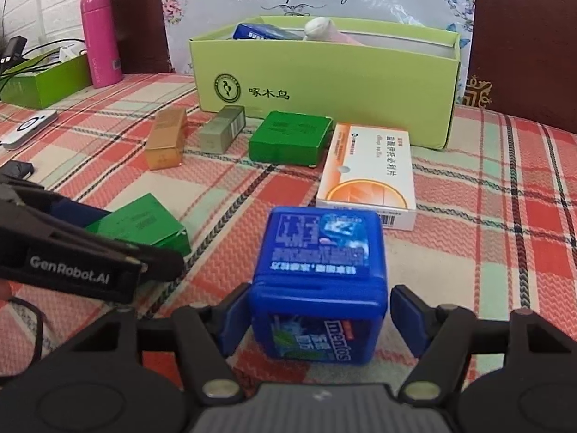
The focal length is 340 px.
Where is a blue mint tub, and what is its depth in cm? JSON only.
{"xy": [320, 271], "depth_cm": 11.9}
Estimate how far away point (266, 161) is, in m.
0.287
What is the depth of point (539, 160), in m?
0.292
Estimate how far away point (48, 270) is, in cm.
9.4
